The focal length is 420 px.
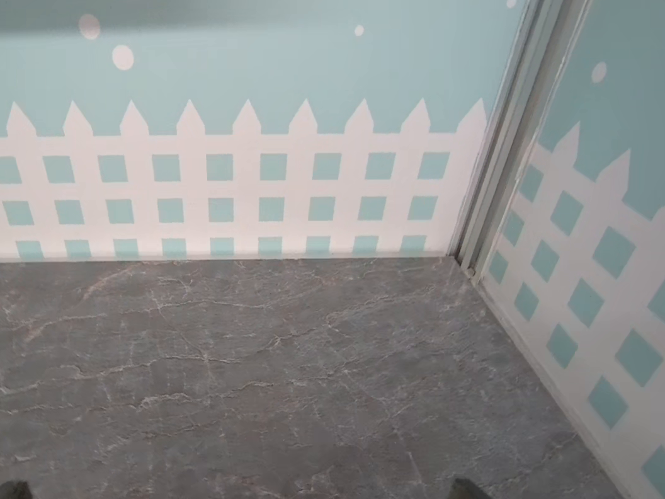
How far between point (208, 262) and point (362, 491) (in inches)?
10.71

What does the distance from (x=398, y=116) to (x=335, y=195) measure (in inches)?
3.93

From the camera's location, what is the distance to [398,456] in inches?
12.43

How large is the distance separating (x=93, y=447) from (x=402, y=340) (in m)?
0.275

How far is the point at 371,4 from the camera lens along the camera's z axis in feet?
1.370

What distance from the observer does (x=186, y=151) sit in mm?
441

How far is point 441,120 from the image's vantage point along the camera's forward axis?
1.606 ft

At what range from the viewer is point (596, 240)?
1.352 feet

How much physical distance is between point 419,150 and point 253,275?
22.1 centimetres

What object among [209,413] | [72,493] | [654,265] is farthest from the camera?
[654,265]

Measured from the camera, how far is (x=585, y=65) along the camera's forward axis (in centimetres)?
42.2

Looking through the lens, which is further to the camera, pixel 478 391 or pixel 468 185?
pixel 468 185

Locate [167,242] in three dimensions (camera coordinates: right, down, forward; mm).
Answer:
(-202, -9, 487)

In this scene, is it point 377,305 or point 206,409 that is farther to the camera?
point 377,305

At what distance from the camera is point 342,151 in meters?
0.481

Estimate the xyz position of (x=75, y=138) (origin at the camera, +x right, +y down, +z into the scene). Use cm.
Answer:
(-27.1, -11.2, 40.6)

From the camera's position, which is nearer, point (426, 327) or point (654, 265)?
point (654, 265)

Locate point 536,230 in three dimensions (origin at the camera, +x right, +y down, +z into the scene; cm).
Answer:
(19.4, -1.6, 48.1)

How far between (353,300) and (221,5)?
291mm

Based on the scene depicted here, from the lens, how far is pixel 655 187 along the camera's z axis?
36.4 centimetres

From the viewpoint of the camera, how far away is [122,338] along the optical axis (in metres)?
0.356

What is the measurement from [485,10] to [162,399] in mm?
438

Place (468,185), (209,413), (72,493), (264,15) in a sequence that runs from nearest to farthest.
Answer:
(72,493)
(209,413)
(264,15)
(468,185)
